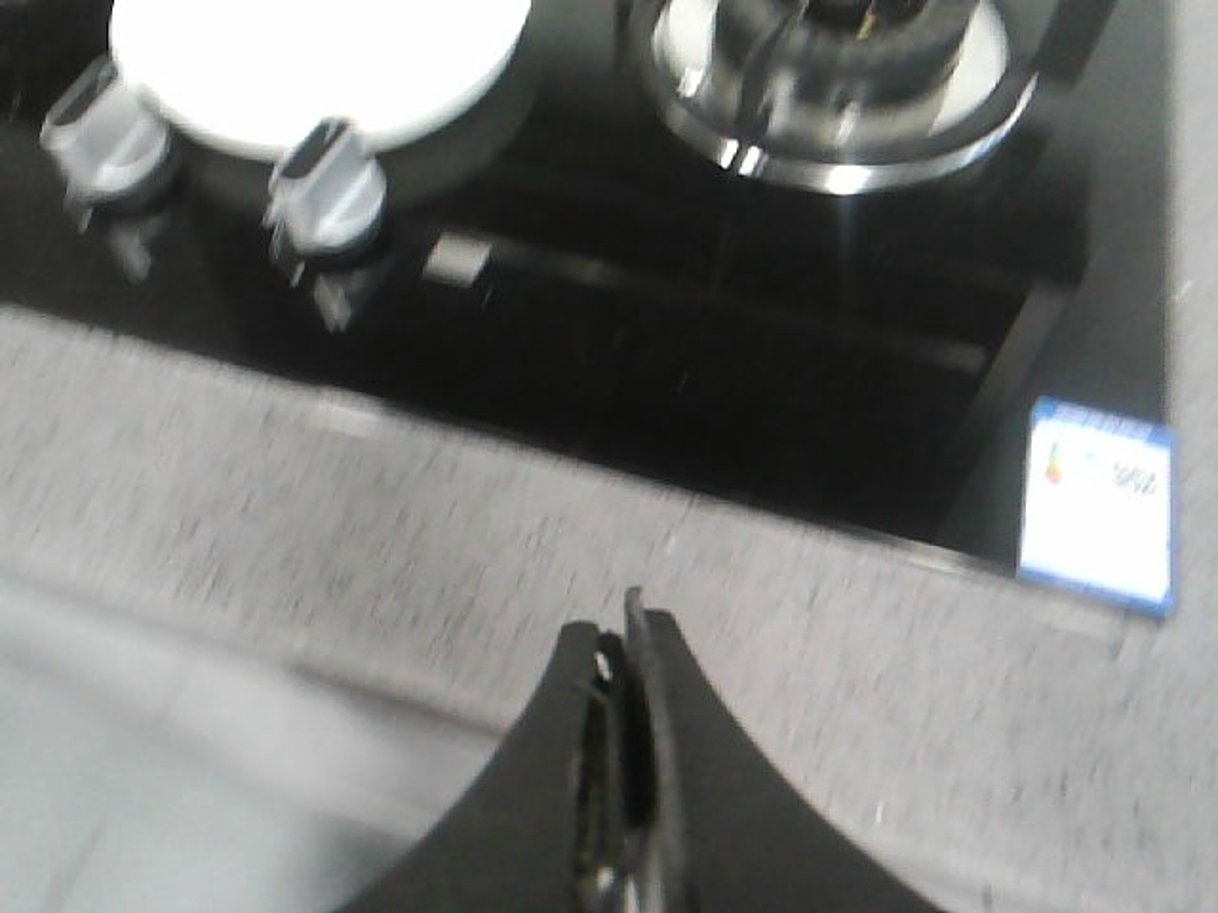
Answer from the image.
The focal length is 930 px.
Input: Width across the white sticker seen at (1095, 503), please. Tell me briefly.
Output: For the white sticker seen at (1095, 503), the width is 4.6 cm.
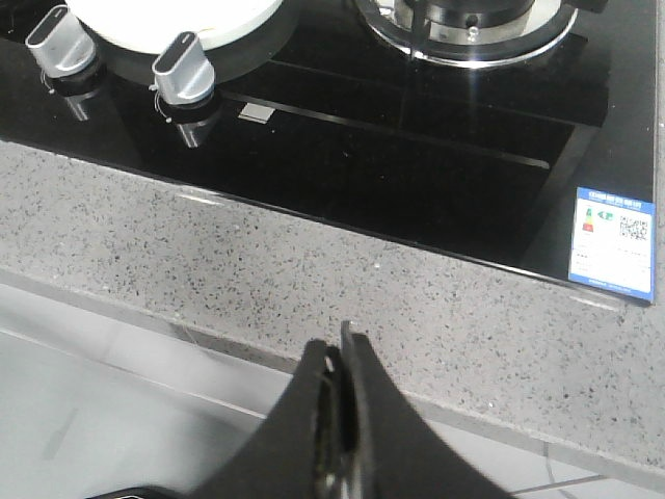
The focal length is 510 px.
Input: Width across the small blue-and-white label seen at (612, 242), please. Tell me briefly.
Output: For the small blue-and-white label seen at (612, 242), the width is 4.5 cm.
